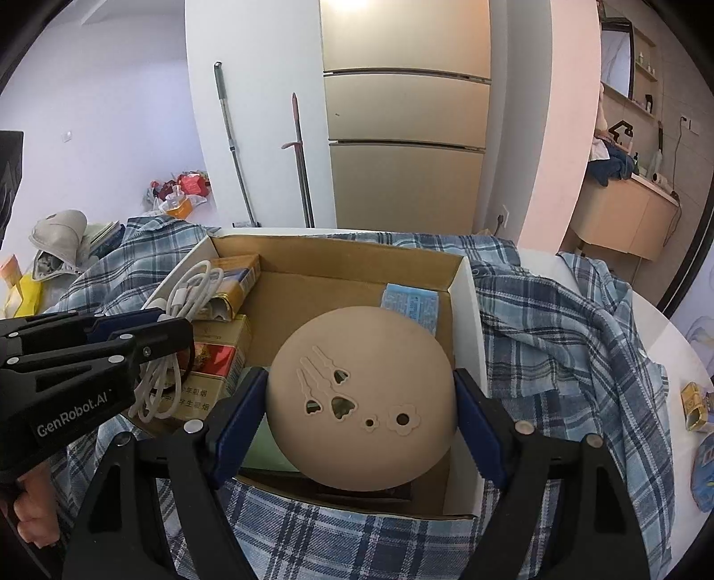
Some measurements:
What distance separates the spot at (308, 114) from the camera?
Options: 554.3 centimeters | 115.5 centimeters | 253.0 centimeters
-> 115.5 centimeters
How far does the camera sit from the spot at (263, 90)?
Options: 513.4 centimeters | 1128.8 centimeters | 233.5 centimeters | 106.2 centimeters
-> 106.2 centimeters
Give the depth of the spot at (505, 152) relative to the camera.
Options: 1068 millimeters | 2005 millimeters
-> 1068 millimeters
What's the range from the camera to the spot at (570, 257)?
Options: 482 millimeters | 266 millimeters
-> 266 millimeters
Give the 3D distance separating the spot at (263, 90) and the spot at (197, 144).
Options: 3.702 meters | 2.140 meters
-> 2.140 meters
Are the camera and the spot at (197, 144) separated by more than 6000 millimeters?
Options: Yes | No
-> No
